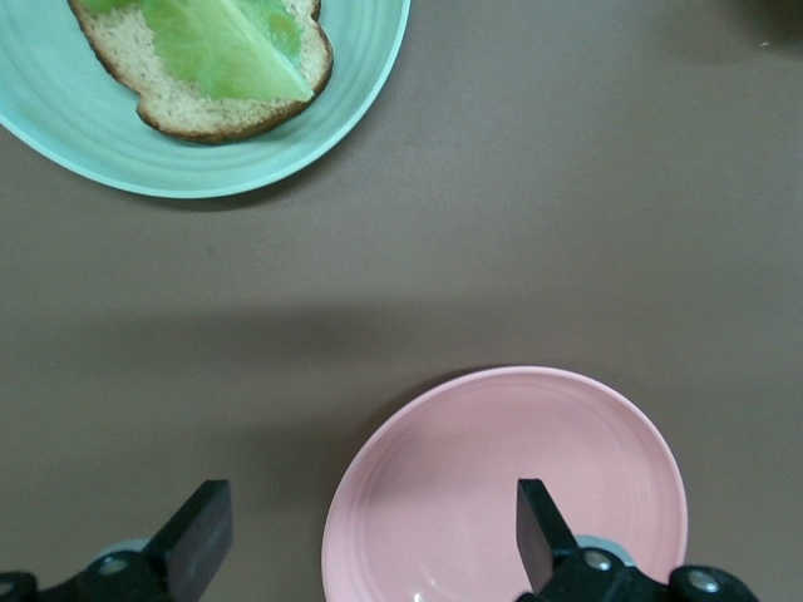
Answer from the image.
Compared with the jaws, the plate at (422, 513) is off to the right.
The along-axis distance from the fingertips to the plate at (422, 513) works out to 3.8 inches.
